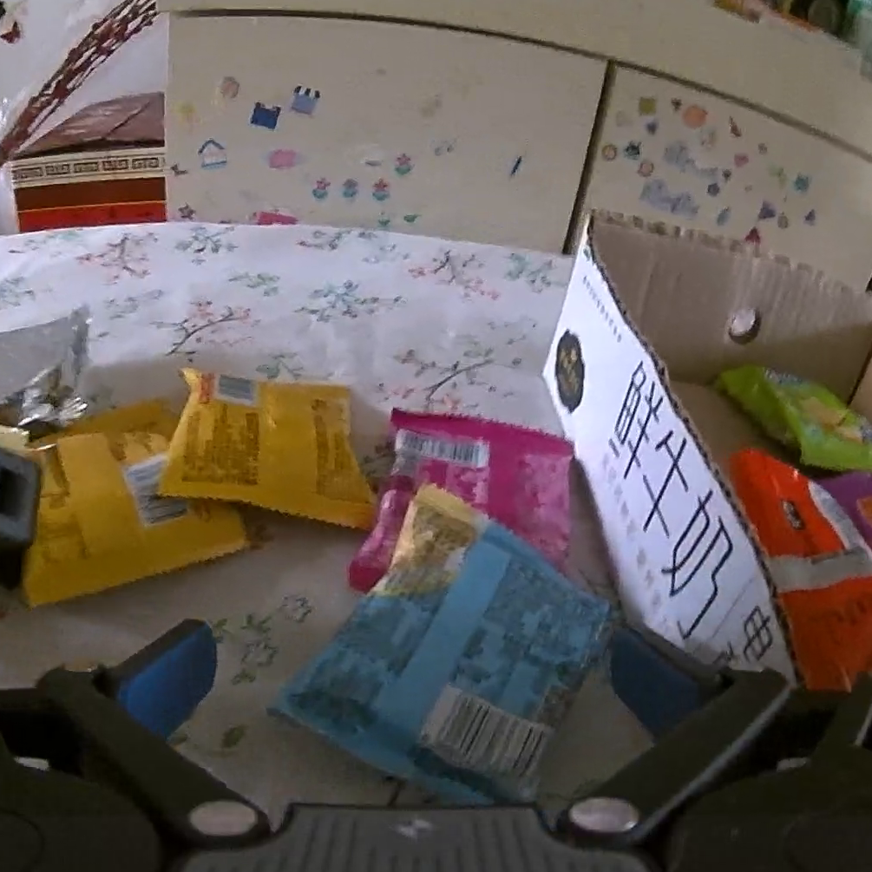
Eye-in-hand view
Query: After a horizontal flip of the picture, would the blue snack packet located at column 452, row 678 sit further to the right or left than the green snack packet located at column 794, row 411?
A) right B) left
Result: A
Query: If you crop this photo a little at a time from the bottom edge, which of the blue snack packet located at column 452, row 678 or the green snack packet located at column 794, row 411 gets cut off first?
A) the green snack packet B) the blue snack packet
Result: B
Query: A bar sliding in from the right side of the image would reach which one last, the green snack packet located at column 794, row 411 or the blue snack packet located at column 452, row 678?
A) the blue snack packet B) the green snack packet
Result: A
